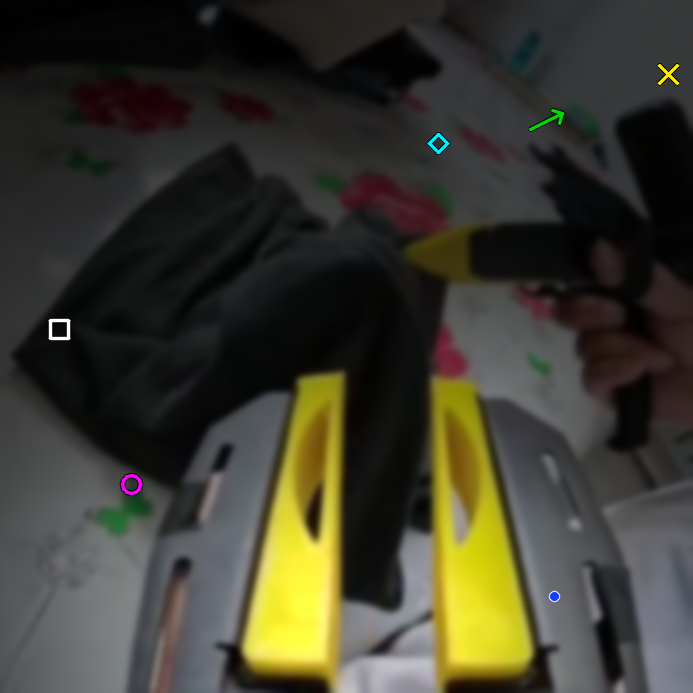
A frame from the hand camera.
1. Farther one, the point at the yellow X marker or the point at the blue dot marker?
point at the yellow X marker
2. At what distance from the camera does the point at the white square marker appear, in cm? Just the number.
32.3
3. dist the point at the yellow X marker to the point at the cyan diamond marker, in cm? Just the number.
186.6
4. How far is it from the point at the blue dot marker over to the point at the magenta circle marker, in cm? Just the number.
28.8
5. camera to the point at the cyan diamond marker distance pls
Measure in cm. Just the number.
93.8
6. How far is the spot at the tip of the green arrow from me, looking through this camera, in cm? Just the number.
205.7
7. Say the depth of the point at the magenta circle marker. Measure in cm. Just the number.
28.7
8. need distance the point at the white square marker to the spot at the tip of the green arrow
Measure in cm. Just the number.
245.2
